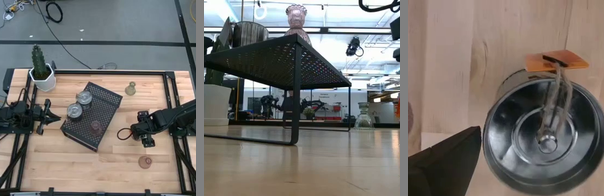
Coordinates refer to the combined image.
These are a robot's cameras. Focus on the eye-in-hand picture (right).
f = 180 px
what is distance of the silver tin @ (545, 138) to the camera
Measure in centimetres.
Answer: Roughly 10.5 cm.
